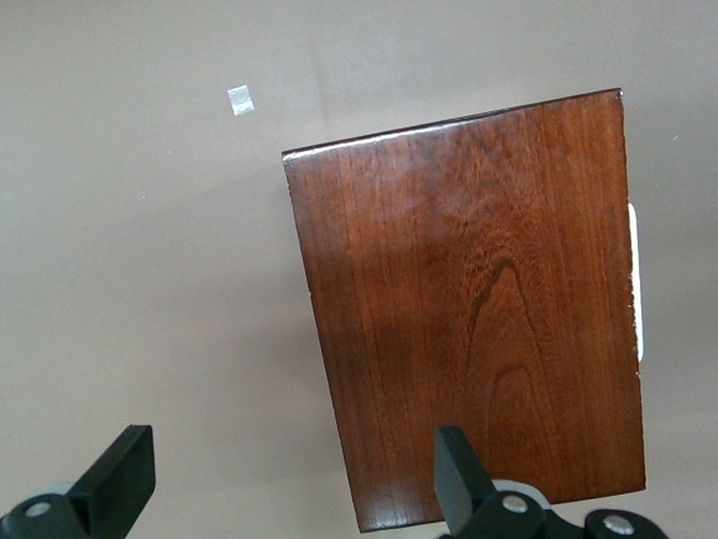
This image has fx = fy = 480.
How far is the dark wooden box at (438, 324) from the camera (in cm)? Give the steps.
Real size ~ 25.3 cm
Edges: (321, 347), (632, 288)
Size in the image = sqrt((632 - 321)**2 + (347 - 288)**2) = 317 px
Depth = focal length * real size / size in the image = 480 * 25.3 / 317 = 38.3 cm
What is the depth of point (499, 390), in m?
0.399
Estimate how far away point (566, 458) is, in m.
0.411
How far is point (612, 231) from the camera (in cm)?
37.0
